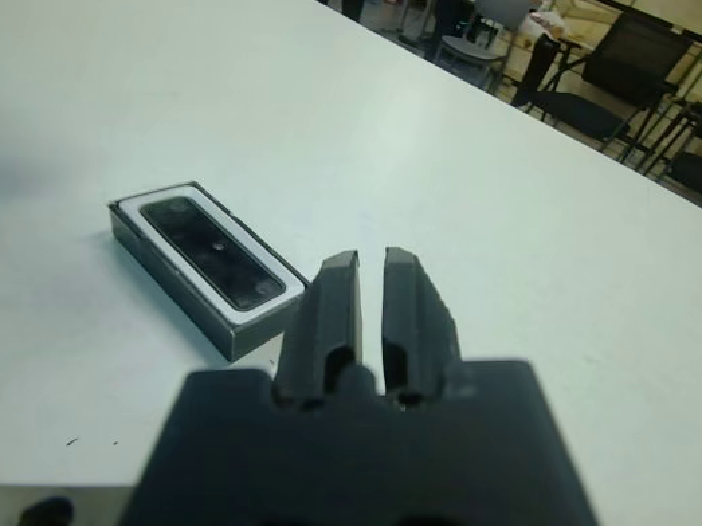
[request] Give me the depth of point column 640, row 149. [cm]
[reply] The camera is 220.5 centimetres from point column 640, row 149.
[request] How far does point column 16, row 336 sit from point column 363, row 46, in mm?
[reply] Looks like 632 millimetres.
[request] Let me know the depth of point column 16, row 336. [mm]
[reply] 166 millimetres from the camera.
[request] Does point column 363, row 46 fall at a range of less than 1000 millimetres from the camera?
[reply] yep
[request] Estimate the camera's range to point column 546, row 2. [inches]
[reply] That's 110.2 inches.
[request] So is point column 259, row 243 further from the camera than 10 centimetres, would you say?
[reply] yep
